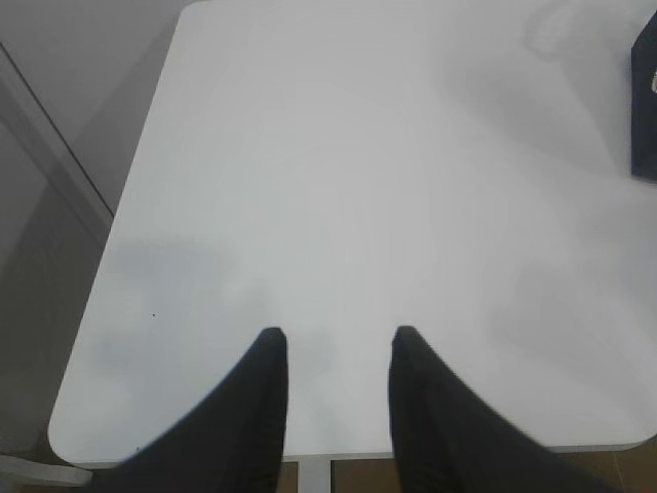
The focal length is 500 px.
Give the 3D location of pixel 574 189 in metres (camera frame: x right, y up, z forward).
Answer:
(0.217, 0.036, 0.450)

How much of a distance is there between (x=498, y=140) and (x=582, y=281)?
0.166 metres

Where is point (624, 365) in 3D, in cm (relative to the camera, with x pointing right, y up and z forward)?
(20.4, -9.3, 35.1)

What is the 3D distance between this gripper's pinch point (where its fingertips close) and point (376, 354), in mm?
259

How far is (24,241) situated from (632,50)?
2.778ft

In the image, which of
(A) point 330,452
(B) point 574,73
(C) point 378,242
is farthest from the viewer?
(B) point 574,73

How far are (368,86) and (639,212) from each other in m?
0.294

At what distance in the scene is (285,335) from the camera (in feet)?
1.267

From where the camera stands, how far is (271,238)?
0.444m

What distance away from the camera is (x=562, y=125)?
50.0 centimetres

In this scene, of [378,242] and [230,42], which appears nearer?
[378,242]

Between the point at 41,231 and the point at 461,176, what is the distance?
67.2 cm

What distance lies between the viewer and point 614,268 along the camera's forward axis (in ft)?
1.308

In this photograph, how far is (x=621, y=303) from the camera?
0.381 metres

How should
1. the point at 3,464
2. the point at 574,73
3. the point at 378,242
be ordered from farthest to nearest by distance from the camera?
1. the point at 3,464
2. the point at 574,73
3. the point at 378,242

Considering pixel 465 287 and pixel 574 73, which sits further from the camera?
pixel 574 73

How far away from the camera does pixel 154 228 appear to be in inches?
18.18

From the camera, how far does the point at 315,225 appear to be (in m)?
0.449

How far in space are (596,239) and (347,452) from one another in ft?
0.860

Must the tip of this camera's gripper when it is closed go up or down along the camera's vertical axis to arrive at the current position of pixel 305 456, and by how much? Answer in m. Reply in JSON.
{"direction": "down", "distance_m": 0.113}

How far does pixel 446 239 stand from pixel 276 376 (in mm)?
346

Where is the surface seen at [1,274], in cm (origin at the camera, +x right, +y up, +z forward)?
(-47.4, -6.5, 73.9)

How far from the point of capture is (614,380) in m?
0.346

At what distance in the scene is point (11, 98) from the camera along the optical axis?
2.348ft

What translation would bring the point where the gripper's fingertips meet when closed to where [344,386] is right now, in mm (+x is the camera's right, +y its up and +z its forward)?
(8, -76, 238)

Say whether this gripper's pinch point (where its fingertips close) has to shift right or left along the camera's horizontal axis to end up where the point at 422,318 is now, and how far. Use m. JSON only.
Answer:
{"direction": "right", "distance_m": 0.069}

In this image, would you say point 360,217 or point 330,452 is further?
point 360,217
